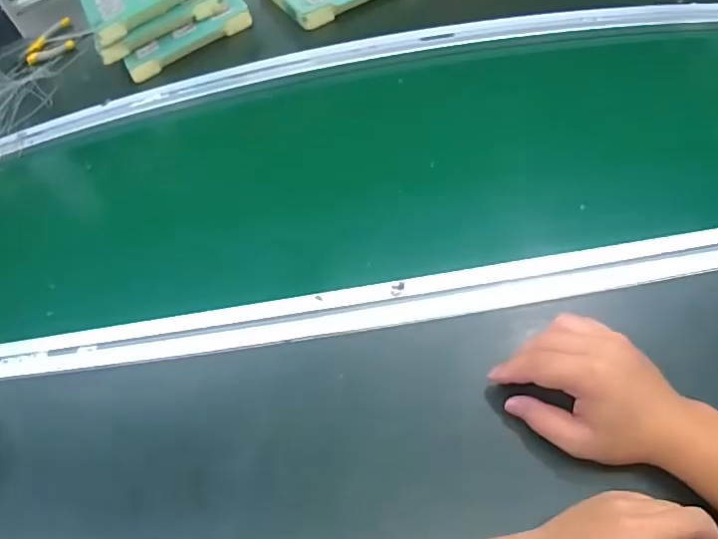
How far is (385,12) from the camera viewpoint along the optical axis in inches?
29.66

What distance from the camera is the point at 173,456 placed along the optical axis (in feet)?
1.513

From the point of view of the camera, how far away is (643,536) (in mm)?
298

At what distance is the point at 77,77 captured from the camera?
0.791 m

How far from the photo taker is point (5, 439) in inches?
19.24

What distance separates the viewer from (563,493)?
38.9cm

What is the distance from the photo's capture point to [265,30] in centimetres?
77.5

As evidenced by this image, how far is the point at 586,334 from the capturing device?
38.6cm

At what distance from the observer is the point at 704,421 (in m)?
0.345
